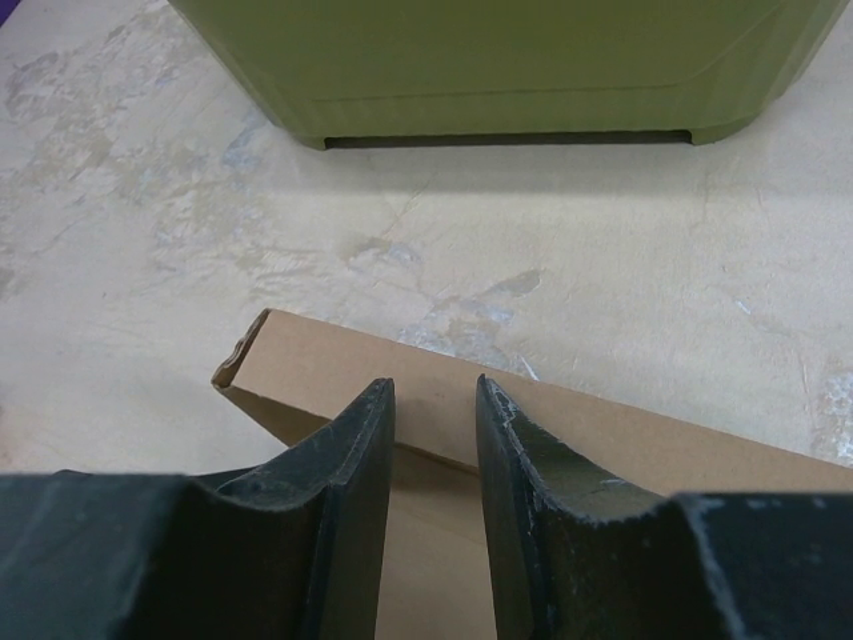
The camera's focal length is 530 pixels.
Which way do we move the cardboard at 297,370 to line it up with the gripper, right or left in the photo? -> Right.
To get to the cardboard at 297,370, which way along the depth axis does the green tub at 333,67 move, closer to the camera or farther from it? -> Closer.
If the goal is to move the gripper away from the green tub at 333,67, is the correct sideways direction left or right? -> Right.
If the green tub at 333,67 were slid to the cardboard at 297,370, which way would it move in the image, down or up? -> Down.
